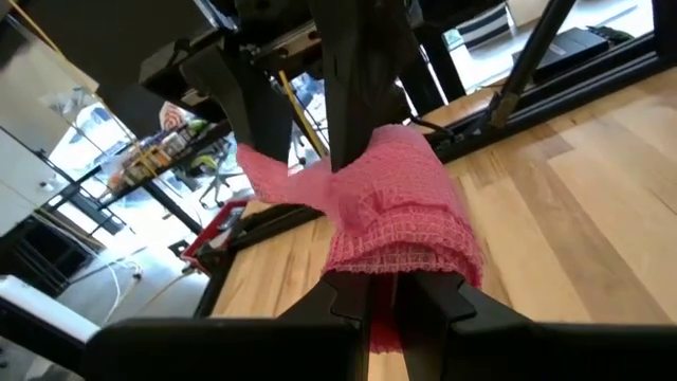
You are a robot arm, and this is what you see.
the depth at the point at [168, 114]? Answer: It's 3.079 m away.
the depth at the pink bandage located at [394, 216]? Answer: It's 0.095 m away.
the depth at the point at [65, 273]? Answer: It's 4.067 m away.
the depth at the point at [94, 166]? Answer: It's 3.763 m away.
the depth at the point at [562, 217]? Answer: It's 0.344 m away.
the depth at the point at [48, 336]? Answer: It's 1.253 m away.
